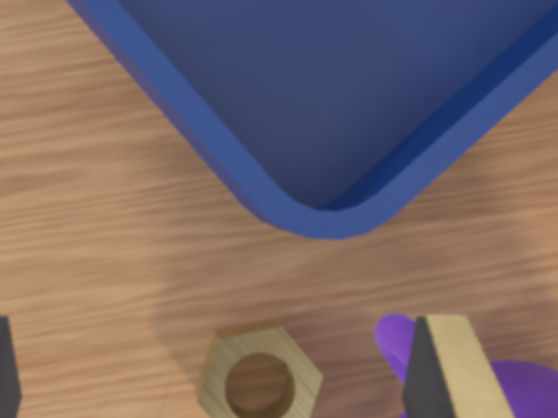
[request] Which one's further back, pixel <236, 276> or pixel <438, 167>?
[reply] pixel <236, 276>
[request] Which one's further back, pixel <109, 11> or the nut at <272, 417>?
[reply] nut at <272, 417>
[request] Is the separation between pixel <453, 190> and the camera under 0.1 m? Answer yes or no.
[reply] no
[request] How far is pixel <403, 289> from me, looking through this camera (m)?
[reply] 0.261
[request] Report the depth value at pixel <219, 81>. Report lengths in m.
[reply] 0.250
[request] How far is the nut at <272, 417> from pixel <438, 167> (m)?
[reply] 0.089
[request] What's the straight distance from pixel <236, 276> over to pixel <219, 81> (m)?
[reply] 0.061
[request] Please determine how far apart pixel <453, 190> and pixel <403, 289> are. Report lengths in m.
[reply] 0.035
